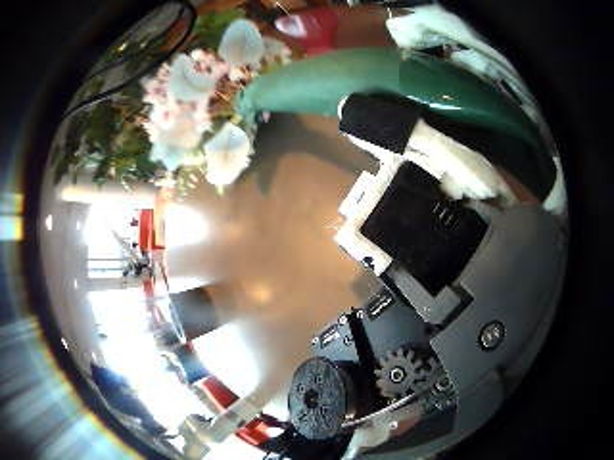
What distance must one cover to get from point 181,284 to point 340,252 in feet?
1.636

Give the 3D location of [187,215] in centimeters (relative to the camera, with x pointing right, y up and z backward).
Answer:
(-33.0, 3.1, -34.3)

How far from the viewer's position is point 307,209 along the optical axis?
182 millimetres

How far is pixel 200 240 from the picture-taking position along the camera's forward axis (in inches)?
11.74

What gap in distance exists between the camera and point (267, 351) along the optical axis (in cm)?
19.7

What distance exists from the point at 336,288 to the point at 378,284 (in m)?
0.049

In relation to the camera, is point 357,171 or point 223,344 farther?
point 223,344

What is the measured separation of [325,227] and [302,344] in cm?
17.2

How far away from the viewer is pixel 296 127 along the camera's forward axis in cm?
20.4

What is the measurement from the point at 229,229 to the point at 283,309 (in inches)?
6.61

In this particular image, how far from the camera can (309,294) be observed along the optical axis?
0.573 feet

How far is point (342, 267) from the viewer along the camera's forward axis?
158 millimetres

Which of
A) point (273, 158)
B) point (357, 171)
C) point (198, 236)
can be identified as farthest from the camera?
point (198, 236)

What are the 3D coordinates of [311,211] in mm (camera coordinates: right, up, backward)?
(11, 18, -179)

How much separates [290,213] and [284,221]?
0.045ft

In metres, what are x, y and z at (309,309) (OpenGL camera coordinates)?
(0.009, -0.109, -0.173)

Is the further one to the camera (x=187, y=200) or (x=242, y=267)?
(x=187, y=200)

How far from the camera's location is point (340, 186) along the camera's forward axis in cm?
16.4

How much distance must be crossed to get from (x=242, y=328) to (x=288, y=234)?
208mm

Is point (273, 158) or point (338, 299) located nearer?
point (338, 299)

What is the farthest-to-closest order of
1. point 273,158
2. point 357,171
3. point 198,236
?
point 198,236 → point 273,158 → point 357,171

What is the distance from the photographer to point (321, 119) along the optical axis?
0.606 ft

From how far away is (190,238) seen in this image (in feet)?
1.059
